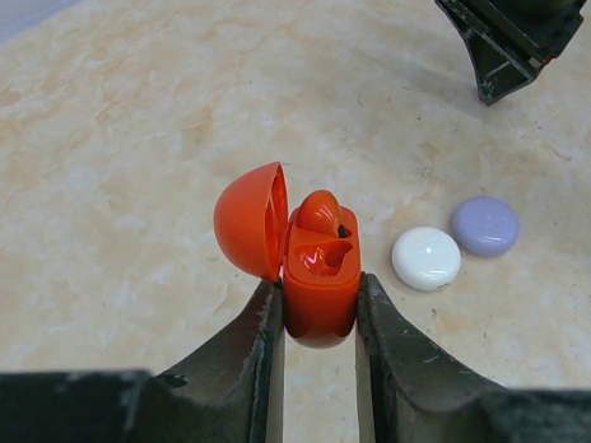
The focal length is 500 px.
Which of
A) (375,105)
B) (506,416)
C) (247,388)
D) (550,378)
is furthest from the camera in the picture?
(375,105)

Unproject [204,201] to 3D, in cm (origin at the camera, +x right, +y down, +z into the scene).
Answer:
(-7.3, -1.6, 40.9)

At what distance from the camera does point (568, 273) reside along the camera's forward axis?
359 millimetres

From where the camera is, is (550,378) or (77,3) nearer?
(550,378)

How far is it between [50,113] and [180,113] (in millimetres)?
122

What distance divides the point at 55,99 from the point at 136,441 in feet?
1.68

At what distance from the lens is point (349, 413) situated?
312mm

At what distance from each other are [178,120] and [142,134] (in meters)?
0.04

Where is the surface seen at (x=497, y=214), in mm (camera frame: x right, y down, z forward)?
(152, -5, 366)

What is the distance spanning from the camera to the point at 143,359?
0.34 m

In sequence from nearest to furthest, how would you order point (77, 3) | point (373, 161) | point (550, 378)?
point (550, 378), point (373, 161), point (77, 3)

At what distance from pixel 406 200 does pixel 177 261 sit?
7.34 inches

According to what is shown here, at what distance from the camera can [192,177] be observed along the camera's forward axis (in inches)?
16.67

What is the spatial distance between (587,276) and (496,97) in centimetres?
17.2

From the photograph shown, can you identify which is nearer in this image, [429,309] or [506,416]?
[506,416]

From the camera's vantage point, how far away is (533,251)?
0.37 meters

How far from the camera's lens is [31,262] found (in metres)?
0.38

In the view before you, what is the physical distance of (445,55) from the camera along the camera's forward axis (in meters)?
0.50

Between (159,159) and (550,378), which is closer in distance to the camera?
(550,378)

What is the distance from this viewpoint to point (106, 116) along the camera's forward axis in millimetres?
468

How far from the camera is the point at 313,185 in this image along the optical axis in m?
0.41

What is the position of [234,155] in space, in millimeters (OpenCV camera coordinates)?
(-52, -57, 436)

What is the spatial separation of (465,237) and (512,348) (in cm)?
8.4
